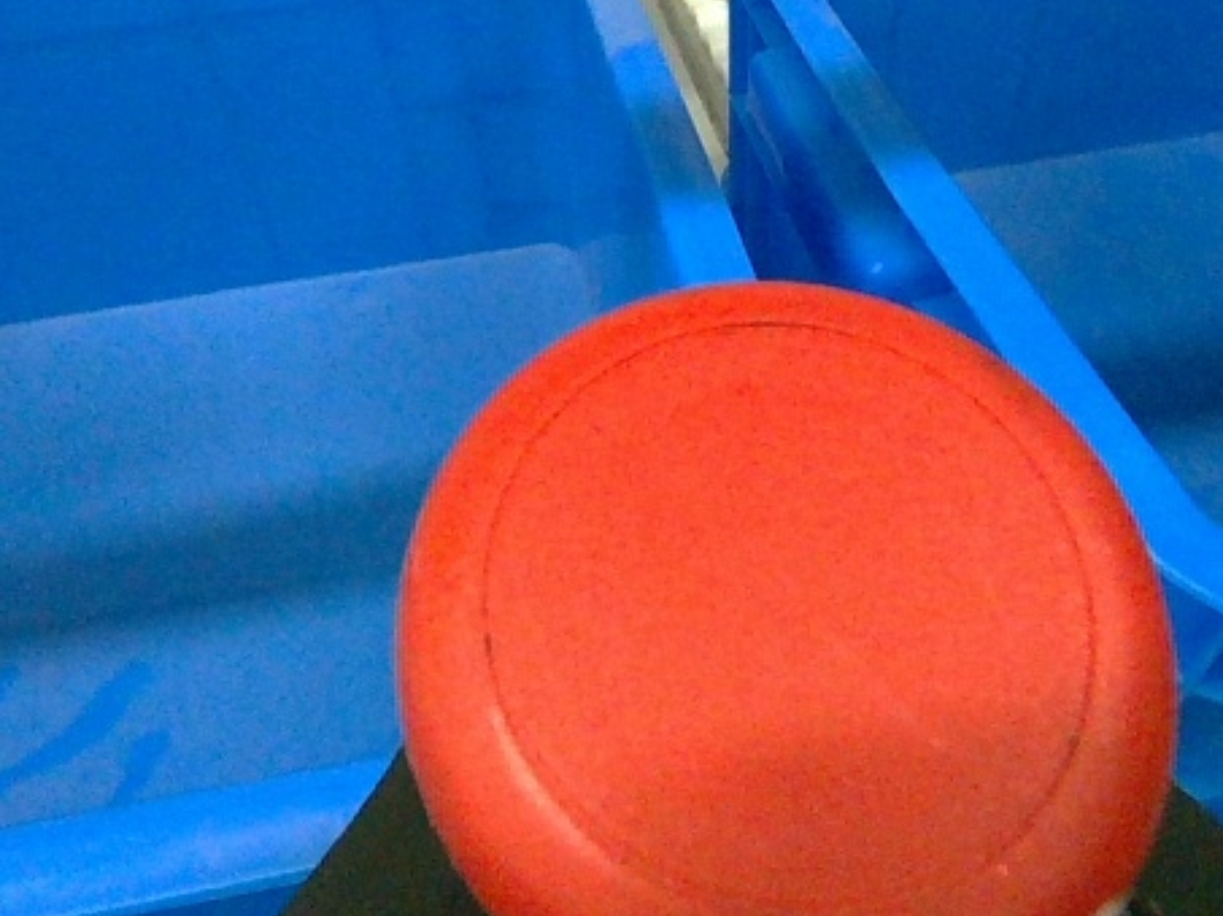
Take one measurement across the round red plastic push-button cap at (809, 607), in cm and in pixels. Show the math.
Actual span: about 4.8 cm
Edge pixels: (400, 607), (1162, 607)
Apparent span = 1162 - 400 = 762 px
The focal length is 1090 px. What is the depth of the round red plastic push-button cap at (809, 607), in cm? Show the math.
Depth = focal length * actual span / apparent span = 1090 * 4.8 / 762 = 6.9 cm
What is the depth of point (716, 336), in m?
0.07
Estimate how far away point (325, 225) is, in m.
0.45
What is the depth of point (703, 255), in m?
0.23
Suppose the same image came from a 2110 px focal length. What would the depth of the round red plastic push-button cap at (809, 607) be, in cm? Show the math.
Depth = focal length * actual span / apparent span = 2110 * 4.8 / 762 = 13.3 cm
